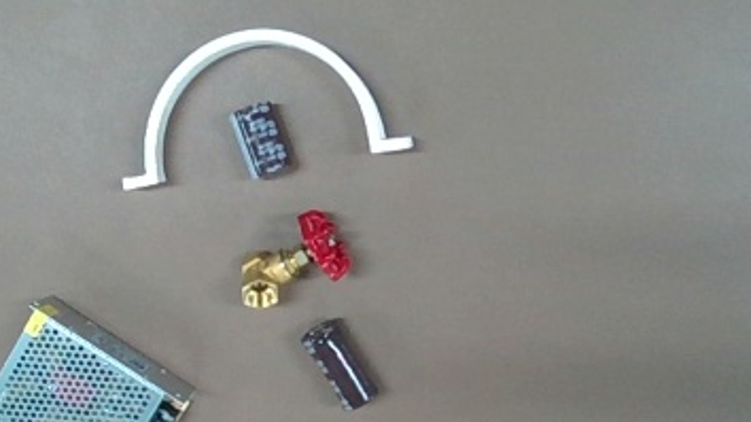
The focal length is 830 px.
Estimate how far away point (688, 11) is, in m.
0.532
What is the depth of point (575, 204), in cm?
56.2
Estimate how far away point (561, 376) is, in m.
0.585
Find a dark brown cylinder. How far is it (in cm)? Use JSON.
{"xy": [342, 365], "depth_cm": 57.3}
